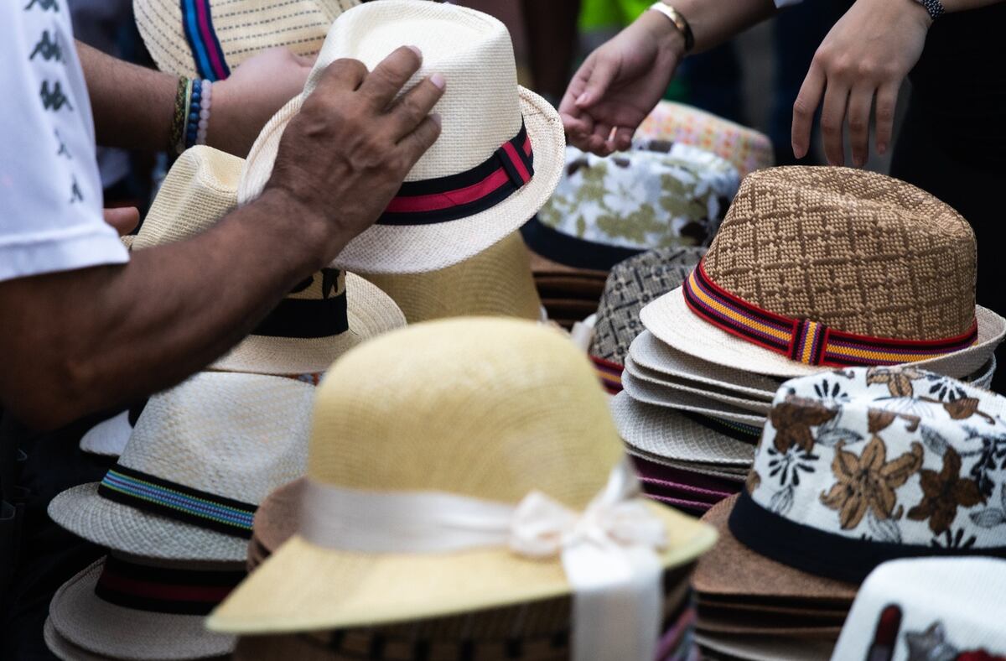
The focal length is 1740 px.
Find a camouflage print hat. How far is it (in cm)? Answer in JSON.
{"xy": [632, 205], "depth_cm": 169.1}
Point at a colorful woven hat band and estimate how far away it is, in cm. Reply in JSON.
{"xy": [806, 332], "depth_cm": 123.8}
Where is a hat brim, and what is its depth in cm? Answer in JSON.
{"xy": [404, 583], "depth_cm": 93.9}
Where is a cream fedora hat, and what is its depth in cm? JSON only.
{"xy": [302, 311], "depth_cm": 135.3}
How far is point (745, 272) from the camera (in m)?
1.264
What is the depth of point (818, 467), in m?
1.101
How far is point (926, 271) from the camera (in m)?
1.224
